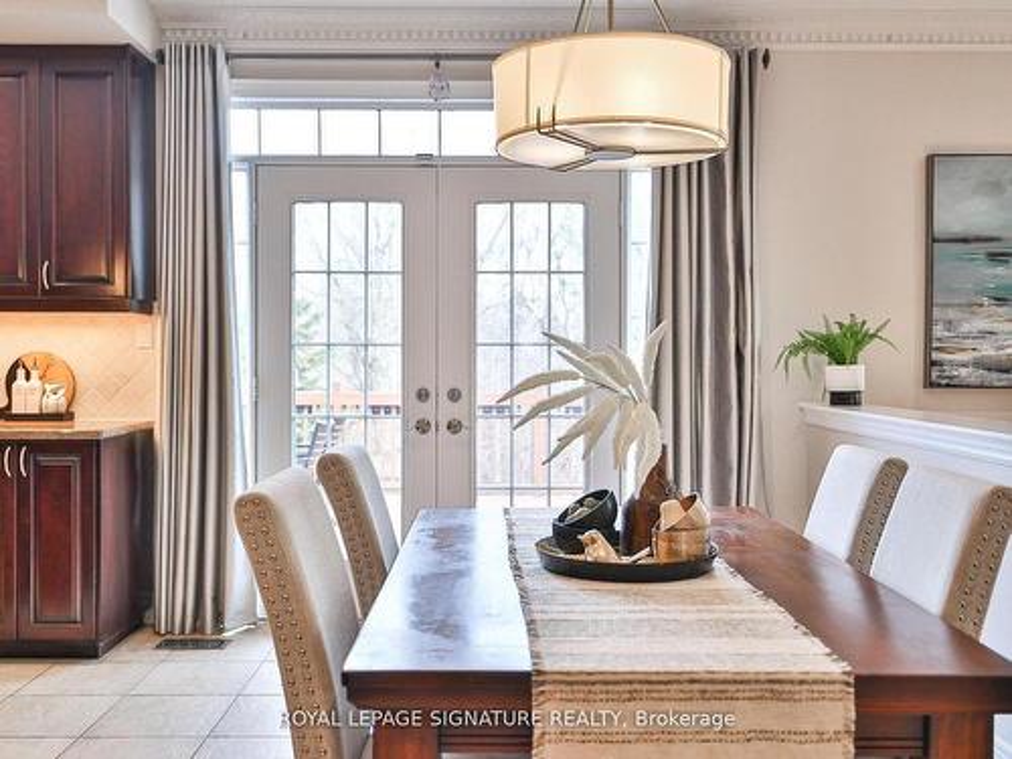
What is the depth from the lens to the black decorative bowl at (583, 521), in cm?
217.4
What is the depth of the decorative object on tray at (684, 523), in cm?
201.0
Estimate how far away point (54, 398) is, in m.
4.180
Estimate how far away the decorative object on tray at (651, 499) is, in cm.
211.5
